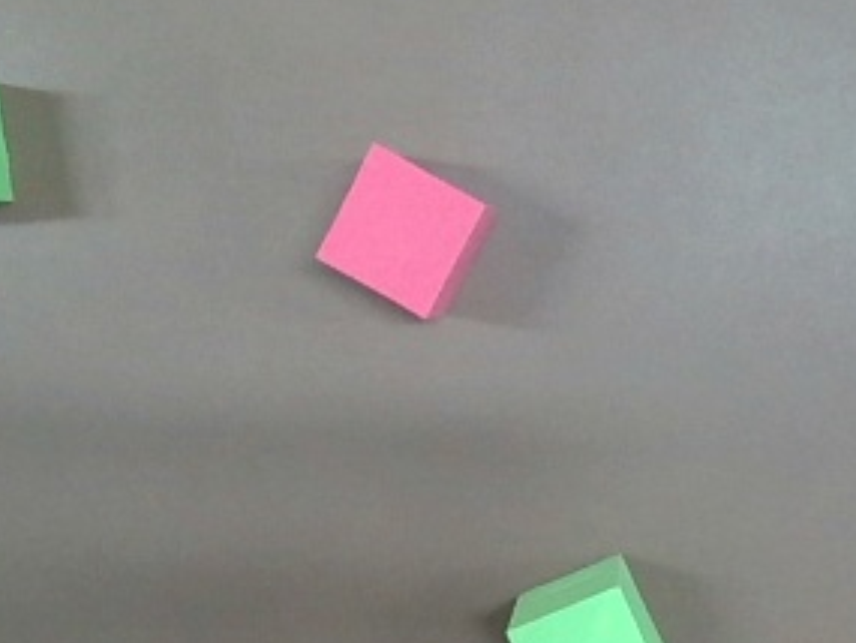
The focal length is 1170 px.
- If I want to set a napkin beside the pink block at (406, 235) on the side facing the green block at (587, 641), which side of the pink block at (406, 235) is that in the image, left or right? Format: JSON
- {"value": "right"}
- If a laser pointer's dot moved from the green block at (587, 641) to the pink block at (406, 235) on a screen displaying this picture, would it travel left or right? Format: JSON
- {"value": "left"}
